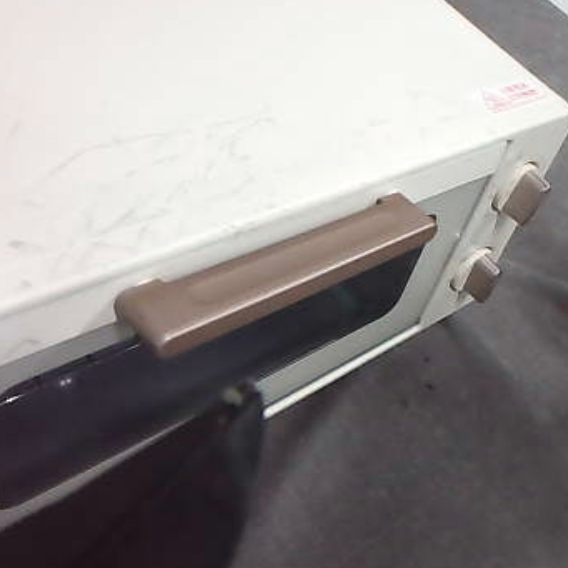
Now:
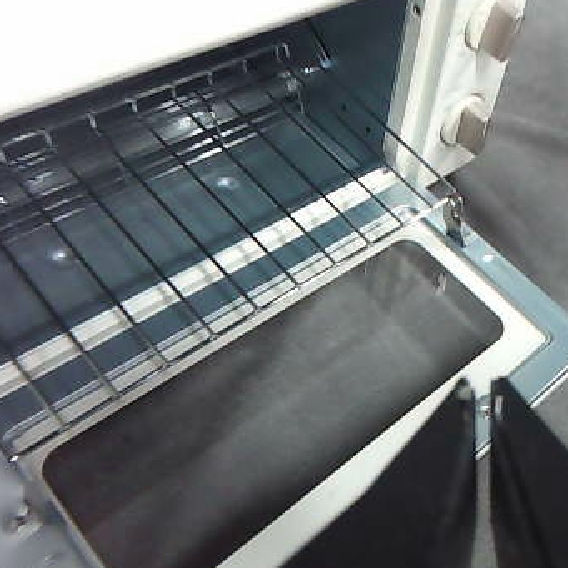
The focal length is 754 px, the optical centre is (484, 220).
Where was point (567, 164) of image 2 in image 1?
[552, 311]
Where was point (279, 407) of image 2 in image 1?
[275, 555]
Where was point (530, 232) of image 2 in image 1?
[519, 378]
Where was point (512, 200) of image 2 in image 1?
[501, 345]
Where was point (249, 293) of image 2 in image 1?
hidden
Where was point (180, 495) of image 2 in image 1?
out of view
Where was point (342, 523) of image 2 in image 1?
on the gripper
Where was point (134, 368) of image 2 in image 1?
hidden
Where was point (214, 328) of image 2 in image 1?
hidden
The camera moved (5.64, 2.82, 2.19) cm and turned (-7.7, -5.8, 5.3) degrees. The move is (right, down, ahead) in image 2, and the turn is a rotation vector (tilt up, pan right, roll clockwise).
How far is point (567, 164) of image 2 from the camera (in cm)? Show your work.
In image 1: (552, 311)
Lens distortion: small
With the camera's turn undone = (552, 311) rotated by (7.7, 5.8, -5.3) degrees = (633, 200)
Disparity in x = 633 - 567 = 66 px
Pixels from centre = 633 - 484 = 149 px
Depth = (focal length * move right - pixels from centre * move ahead) / disparity = (754 * 5.64 - 149 * 2.19) / 66 = (4252.56 - 326.31) / 66 = 3926.25 / 66 = 59.5 cm
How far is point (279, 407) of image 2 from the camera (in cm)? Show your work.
In image 1: (275, 555)
Lens distortion: small
With the camera's turn undone = (275, 555) rotated by (7.7, 5.8, -5.3) degrees = (388, 448)
Disparity in x = 388 - 279 = 109 px
Pixels from centre = 388 - 484 = -96 px
Depth = (focal length * move right - pixels from centre * move ahead) / disparity = (754 * 5.64 - (-96) * 2.19) / 109 = (4252.56 - (-210.24)) / 109 = 4462.8 / 109 = 40.9 cm
